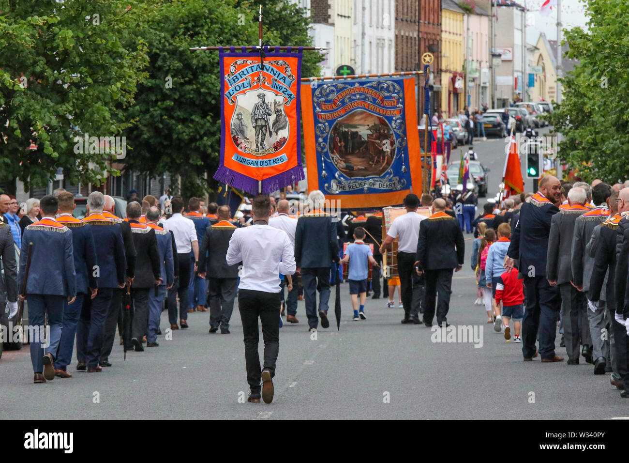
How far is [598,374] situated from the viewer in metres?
12.5

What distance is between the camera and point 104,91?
22125mm

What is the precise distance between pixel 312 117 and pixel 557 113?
47.5 ft

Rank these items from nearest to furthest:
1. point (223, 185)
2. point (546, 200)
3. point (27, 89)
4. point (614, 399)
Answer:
point (614, 399) < point (546, 200) < point (27, 89) < point (223, 185)

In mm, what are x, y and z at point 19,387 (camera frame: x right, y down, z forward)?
(-2858, 1507, 12172)

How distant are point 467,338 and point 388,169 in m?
6.40

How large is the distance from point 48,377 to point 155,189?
36.3 meters

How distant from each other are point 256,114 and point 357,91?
2164 mm

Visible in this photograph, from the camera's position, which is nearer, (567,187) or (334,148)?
(567,187)

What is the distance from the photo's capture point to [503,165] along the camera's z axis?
67.5m

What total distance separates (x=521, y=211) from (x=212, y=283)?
18.7 ft

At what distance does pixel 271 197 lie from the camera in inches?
903

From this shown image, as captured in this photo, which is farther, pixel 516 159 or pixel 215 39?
pixel 215 39

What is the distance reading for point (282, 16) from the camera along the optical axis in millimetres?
43938

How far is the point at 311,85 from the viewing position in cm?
2264

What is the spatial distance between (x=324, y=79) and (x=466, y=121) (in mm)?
57657

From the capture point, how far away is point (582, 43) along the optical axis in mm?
23391

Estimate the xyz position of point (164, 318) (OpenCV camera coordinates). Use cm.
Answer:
(-242, 141, 2030)

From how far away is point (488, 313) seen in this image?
1877 cm

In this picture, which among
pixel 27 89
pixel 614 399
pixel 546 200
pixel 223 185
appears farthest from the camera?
pixel 223 185

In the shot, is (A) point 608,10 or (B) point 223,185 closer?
(A) point 608,10

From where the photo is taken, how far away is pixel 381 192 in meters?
22.5

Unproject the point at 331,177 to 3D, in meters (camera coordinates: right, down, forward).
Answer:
(0.30, -0.98, 22.72)
